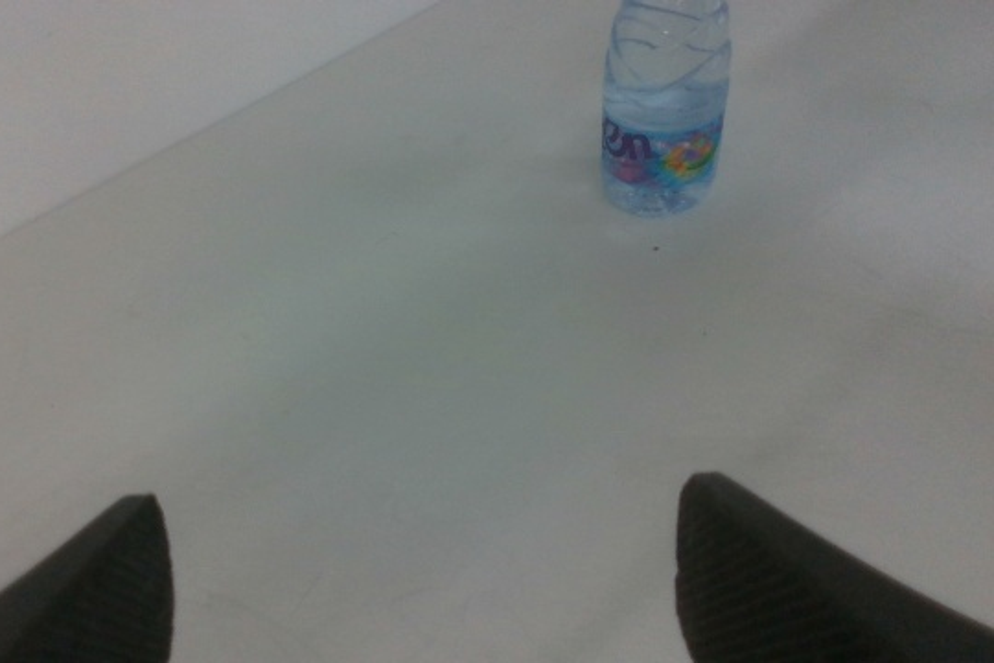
[INFO] the bottle at (669, 58) horizontal side vs hand: Right
[INFO] the bottle at (669, 58) forward separation from the fingertips along the approach axis: 32.8 cm
